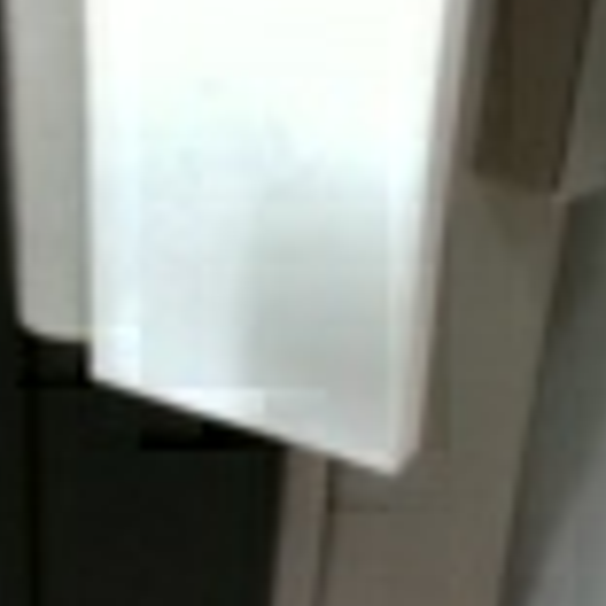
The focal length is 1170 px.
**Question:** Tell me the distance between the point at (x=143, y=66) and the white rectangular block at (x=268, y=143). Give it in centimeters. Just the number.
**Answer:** 1.2

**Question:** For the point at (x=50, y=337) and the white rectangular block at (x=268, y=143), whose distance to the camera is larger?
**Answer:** point at (x=50, y=337)

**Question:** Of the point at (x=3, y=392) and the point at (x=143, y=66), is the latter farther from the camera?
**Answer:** nope

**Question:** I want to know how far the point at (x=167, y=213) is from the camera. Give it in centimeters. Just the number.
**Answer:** 9.6

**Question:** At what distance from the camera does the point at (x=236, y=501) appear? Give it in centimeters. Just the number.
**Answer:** 14.8

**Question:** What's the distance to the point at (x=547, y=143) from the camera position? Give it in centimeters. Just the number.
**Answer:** 15.3

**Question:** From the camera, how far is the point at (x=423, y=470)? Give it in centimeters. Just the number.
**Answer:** 18.1

